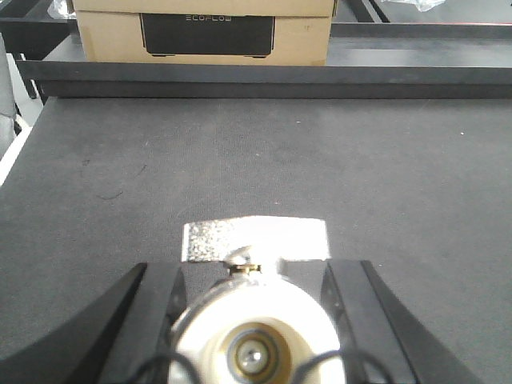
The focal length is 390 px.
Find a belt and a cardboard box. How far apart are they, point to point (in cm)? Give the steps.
Belt: at (256, 160), depth ≈ 69.7 cm
Cardboard box: at (201, 33), depth ≈ 75.7 cm
Offset in the image plane ≈ 26.6 cm
Depth offset = 75.7 - 69.7 = 6.0 cm
Total distance = √(offset in the image plane² + depth offset²) = √(26.6² + 6.0²) = 27.3 cm
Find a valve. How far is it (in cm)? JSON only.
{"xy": [254, 337], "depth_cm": 9.9}
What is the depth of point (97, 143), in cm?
71.1
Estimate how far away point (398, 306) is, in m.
0.093
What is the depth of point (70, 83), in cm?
79.3
